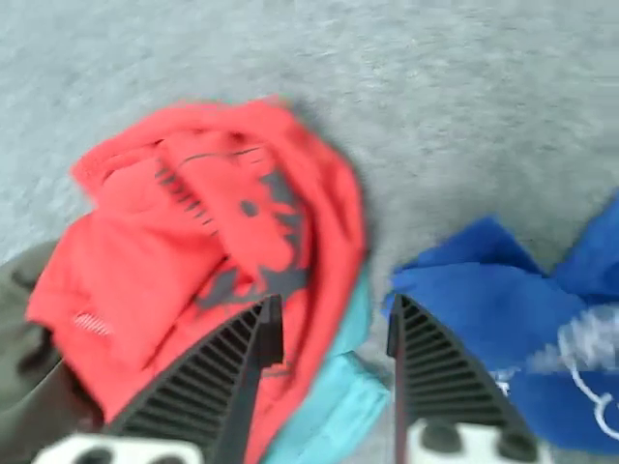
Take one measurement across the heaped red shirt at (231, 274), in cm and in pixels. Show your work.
Actual span ~ 17.8 cm
Edge pixels: (73, 224), (344, 311)
Span in pixels = sqrt((344 - 73)**2 + (311 - 224)**2) = 285 px
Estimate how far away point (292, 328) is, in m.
0.220
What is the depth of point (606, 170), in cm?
26.4
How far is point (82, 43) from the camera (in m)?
0.341
